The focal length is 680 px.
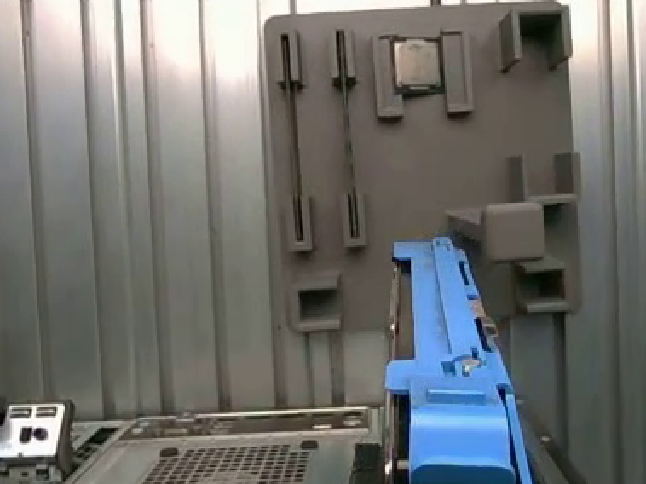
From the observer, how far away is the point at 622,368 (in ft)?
1.535

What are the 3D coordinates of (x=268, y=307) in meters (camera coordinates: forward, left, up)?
(0.482, 0.037, -0.046)

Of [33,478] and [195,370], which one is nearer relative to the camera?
[33,478]

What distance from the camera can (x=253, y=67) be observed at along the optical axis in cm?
47.1

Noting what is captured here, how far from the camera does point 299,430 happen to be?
0.438 meters

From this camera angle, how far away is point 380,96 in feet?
1.463

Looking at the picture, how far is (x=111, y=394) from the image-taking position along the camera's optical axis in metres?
0.496

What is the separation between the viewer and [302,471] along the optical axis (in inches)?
14.70

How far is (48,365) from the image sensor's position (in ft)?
1.629

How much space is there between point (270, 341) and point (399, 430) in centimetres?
36.5

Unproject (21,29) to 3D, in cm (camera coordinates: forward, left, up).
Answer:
(47.9, 20.4, 14.5)

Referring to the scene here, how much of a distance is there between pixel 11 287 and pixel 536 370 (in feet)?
1.218

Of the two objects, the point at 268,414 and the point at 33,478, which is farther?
the point at 268,414

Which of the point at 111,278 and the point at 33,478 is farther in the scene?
the point at 111,278

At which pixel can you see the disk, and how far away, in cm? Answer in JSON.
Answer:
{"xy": [450, 358], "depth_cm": 14.2}

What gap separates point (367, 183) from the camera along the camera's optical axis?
46.1 cm

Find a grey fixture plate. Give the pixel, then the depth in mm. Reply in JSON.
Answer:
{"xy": [425, 135], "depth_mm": 456}

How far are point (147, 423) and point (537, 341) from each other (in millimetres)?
273

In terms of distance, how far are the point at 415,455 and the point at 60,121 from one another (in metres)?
0.439
